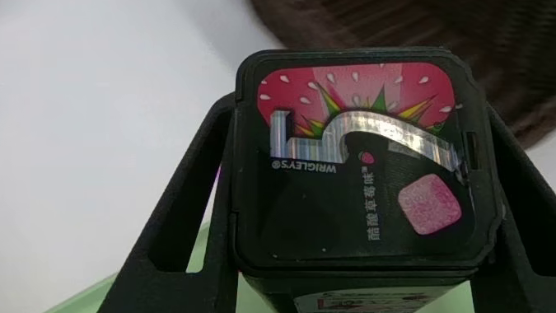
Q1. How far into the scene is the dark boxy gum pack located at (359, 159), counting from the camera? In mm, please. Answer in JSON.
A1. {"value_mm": 98}

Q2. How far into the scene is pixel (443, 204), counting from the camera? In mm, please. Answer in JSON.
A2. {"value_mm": 94}

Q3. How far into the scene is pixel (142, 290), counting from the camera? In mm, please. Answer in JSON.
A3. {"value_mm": 86}

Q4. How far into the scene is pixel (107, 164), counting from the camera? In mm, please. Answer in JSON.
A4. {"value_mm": 370}

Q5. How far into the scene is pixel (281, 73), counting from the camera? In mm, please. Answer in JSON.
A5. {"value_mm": 107}

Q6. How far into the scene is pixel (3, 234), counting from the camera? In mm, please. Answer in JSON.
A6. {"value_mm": 337}

